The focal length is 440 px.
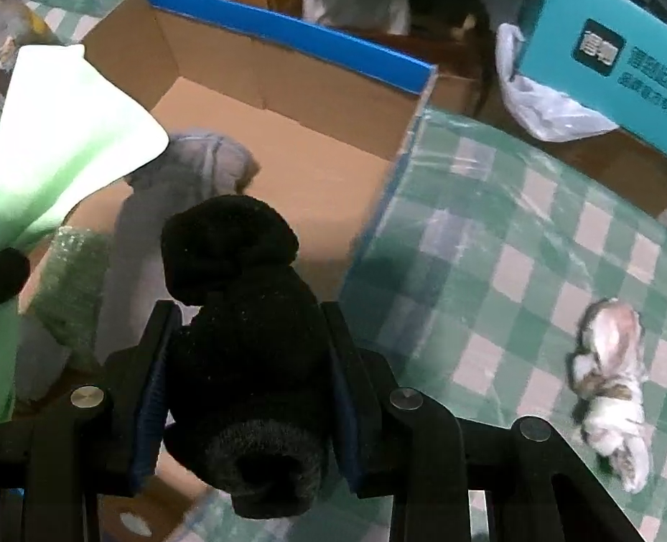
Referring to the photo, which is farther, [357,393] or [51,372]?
[51,372]

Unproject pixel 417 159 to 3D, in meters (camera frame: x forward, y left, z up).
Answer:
(0.328, -0.066, 0.082)

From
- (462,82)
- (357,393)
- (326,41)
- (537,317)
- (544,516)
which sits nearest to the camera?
(544,516)

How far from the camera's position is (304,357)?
0.098m

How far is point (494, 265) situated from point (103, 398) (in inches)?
10.92

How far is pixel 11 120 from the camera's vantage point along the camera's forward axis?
0.134m

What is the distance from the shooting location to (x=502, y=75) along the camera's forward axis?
442 millimetres

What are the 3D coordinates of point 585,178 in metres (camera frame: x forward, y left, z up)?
(0.319, -0.212, 0.066)

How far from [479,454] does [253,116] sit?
32.3 cm

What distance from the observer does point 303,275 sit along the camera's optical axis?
0.994ft

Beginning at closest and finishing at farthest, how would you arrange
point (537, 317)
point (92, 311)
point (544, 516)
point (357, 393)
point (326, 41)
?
point (544, 516)
point (357, 393)
point (326, 41)
point (92, 311)
point (537, 317)

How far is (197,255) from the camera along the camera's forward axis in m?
0.113

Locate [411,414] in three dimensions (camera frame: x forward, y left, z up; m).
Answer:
(0.079, -0.015, -0.027)

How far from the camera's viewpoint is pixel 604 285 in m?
0.308

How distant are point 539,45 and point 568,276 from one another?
25.5cm

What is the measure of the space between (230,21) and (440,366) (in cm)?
26.5

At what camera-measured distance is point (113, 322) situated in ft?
0.814

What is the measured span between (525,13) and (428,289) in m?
0.370

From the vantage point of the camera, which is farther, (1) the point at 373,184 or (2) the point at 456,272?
(1) the point at 373,184

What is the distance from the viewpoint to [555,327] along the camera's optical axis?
298mm

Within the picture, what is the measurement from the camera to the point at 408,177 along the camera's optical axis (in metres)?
0.326

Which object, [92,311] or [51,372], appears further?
[92,311]
